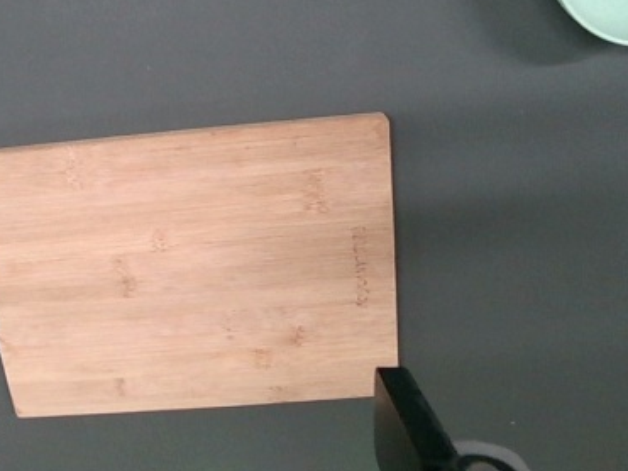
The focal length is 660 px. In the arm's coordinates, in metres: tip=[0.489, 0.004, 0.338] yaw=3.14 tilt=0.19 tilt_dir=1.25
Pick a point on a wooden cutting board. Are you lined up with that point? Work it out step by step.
Wooden cutting board: pixel (190, 265)
Going straight down, the gripper lands at: (239, 127)
Error right in the image ≈ -0.041 m
Error up in the image ≈ -0.111 m
Image right, in the arm's axes = (cos(yaw), sin(yaw)) = (cos(3.14), sin(3.14)) = (-1.000, 0.002)
Image up, in the arm's axes = (-sin(yaw), cos(yaw)) = (-0.002, -1.000)
Move = error right · image right + error up · image up = -0.041 · (-1.000, 0.002) + (-0.111) · (-0.002, -1.000) = (0.041, 0.111) m
Goal = tip + move = (0.489, 0.004) + (0.041, 0.111) = (0.530, 0.115) m
Distance to move = √(0.041² + 0.111²) = 0.118 m
Lined up (within 0.02 m)? 0.118 ≥ 0.02, so no
